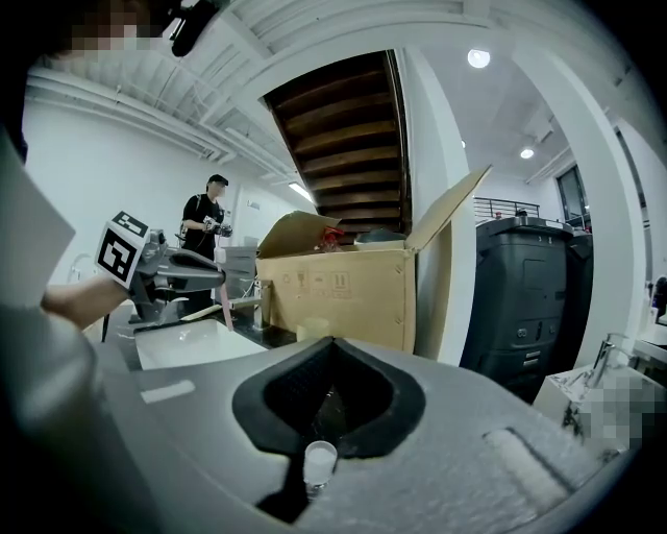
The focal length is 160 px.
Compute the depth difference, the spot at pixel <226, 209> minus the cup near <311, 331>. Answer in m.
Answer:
1.80 m
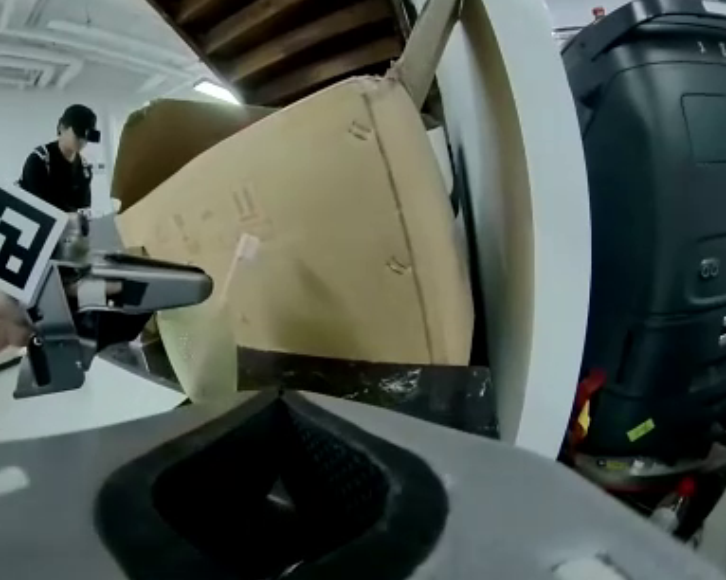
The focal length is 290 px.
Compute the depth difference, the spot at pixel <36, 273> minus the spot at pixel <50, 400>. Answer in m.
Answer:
-0.12 m
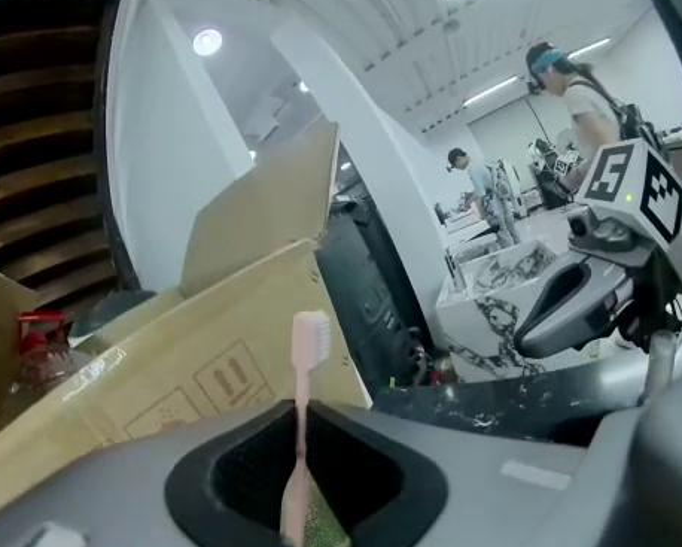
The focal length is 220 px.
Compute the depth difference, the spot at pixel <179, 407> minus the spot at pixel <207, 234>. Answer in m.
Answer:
-0.40 m
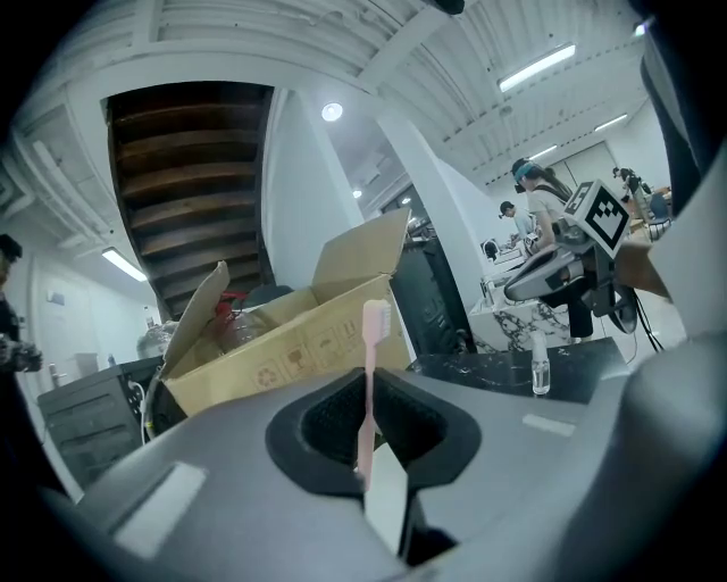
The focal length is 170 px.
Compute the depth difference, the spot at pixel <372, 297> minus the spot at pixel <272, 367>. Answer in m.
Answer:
0.14 m
